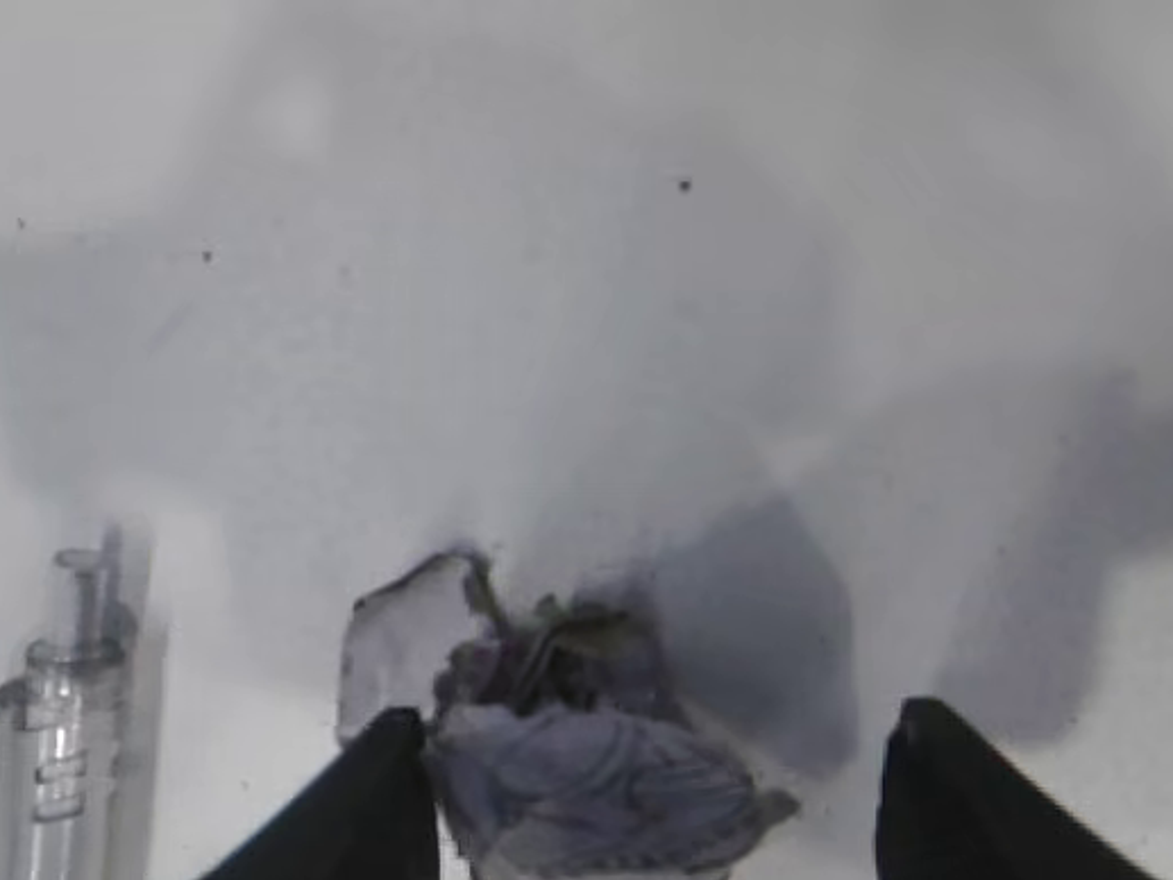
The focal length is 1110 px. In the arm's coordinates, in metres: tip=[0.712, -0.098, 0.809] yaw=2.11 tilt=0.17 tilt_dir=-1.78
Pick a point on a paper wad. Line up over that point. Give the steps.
Paper wad: pixel (579, 781)
Where the gripper would land: (648, 735)
Offset right in the image: about -0.005 m
Offset up in the image: about 0.004 m
Image right, in the arm's axes = (cos(yaw), sin(yaw)) = (cos(2.11), sin(2.11)) = (-0.513, 0.858)
Image up, in the arm's axes = (-sin(yaw), cos(yaw)) = (-0.858, -0.513)
Move = offset right * image right + offset up * image up = -0.005 * (-0.513, 0.858) + 0.004 * (-0.858, -0.513) = (-0.001, -0.006) m
New position = tip + move = (0.712, -0.098) + (-0.001, -0.006) = (0.711, -0.104) m
Length of the move = sqrt((-0.001)^2 + (-0.006)^2) = 0.006 m
Lined up to begin with (within 0.02 m)? 0.006 < 0.02, so yes
